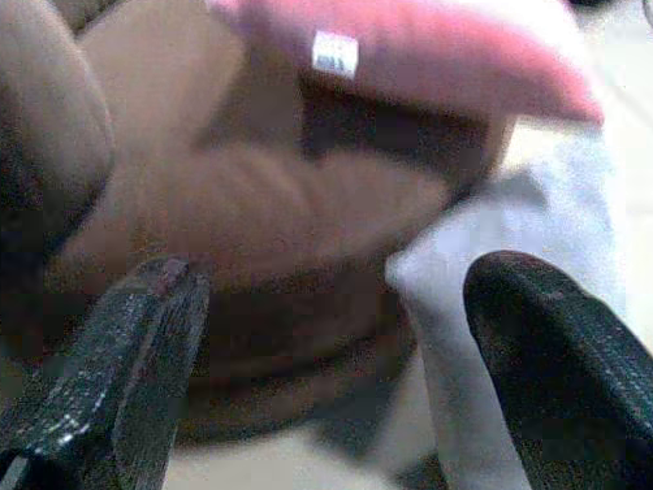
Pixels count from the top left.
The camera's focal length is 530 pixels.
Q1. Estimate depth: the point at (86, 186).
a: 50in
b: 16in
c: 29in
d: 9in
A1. b: 16in

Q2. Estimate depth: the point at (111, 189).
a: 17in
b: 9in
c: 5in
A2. a: 17in

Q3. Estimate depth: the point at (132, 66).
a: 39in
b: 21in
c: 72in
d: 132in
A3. b: 21in

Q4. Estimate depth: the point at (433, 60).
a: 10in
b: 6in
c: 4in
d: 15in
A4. d: 15in

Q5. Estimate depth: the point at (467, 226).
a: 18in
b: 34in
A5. a: 18in

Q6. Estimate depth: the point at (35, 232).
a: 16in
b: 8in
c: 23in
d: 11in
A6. a: 16in

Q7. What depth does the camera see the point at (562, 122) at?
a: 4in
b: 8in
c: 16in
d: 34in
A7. c: 16in

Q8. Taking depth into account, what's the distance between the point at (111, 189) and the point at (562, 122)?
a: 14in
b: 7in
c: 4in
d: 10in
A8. a: 14in

